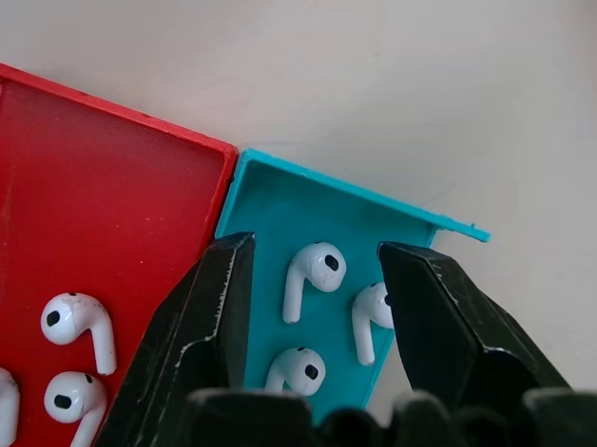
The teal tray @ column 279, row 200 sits 11.9 cm from the camera.
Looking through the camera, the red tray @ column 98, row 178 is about 11.3 cm away.
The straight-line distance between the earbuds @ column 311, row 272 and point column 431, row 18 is 8.7 cm.
